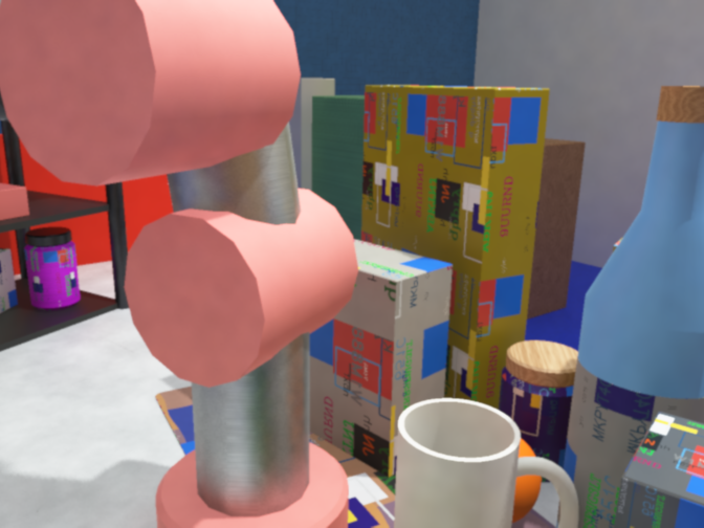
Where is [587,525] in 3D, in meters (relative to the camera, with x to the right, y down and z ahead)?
(0.133, 0.148, 0.368)

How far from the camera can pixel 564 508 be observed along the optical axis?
366mm

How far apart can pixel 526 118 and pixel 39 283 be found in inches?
25.12

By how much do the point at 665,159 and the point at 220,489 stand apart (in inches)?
12.55

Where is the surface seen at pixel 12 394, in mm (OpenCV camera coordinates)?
(-338, 130, 626)

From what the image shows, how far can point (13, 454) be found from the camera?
20.76 inches

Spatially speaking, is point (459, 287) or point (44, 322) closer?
point (459, 287)

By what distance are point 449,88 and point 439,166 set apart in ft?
0.211

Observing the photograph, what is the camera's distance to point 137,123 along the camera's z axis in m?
0.261

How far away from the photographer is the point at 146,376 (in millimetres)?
671

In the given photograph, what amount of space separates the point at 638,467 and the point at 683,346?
0.104m

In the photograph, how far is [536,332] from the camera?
2795 mm

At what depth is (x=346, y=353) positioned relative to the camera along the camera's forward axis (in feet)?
1.693

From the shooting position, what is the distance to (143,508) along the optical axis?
465 millimetres

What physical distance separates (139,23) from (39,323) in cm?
64.2

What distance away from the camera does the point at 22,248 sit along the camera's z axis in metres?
0.948

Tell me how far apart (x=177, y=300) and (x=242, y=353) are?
50 millimetres

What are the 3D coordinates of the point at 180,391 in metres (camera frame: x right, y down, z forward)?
(-0.172, 0.128, 0.639)

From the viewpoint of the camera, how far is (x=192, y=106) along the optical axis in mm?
277
